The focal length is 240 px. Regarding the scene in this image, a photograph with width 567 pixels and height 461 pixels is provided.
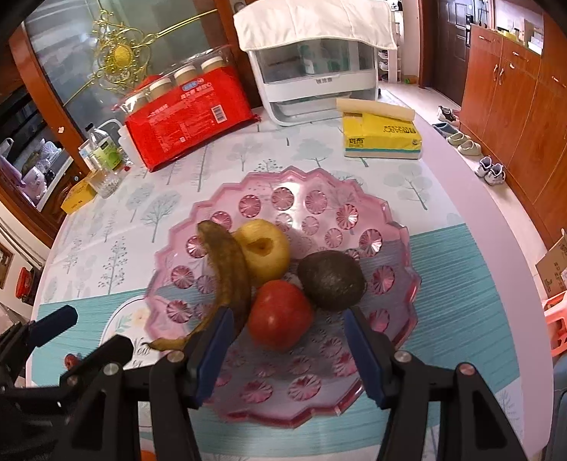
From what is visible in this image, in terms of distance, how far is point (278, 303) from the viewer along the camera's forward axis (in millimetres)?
189

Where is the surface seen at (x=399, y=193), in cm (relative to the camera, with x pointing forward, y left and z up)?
(31.3, -17.0, 5.8)

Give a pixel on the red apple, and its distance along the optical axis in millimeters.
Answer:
[280,319], 183 millimeters

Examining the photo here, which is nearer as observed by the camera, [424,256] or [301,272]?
[301,272]

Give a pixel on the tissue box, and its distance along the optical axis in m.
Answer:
[381, 138], 0.331 m

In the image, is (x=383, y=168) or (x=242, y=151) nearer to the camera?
(x=383, y=168)

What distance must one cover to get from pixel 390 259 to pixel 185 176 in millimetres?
419

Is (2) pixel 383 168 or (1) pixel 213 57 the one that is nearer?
(2) pixel 383 168

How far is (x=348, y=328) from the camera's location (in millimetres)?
99

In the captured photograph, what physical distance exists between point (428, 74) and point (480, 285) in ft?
10.424

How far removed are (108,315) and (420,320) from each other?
456 mm

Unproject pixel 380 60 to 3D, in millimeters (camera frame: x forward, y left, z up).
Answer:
(2193, -1204, 2201)

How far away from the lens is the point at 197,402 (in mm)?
57

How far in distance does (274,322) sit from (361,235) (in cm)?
13.0

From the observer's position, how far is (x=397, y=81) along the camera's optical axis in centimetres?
231.5

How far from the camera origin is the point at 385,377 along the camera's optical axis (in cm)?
6.0

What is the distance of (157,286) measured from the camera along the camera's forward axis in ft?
0.741

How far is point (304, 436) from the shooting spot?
0.162 m

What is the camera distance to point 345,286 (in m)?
0.189
